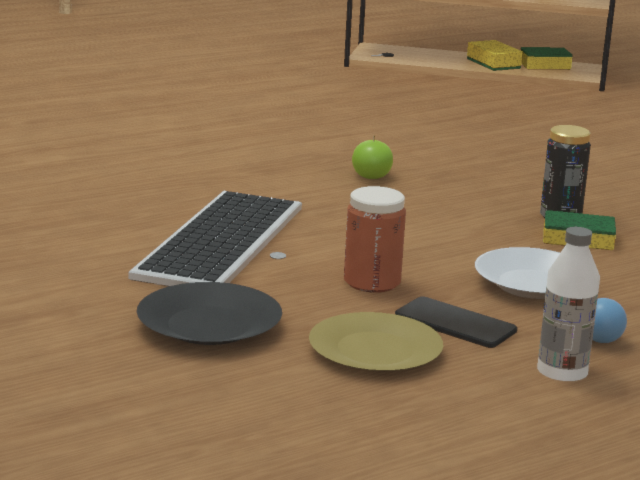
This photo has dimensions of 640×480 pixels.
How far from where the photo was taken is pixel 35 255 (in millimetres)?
1970

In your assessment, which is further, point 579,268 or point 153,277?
point 153,277

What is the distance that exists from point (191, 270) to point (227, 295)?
0.088 meters

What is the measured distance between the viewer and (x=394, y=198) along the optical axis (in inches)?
73.84

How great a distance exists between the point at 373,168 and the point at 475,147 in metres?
0.300

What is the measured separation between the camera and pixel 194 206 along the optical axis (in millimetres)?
2183

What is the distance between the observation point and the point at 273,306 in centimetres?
179.7

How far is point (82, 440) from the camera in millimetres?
1497

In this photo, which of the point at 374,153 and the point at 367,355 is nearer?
the point at 367,355

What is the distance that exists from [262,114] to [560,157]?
2.351ft

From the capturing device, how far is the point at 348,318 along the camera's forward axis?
1.788 m

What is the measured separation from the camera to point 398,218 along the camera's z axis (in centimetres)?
186.9

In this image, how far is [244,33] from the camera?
328.7 cm

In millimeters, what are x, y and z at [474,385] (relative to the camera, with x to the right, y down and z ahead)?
(182, 171, 1658)

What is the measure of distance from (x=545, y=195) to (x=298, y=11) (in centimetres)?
150.0

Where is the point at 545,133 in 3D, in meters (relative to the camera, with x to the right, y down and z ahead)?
(0.421, -0.199, 2.637)

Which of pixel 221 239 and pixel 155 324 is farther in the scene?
pixel 221 239
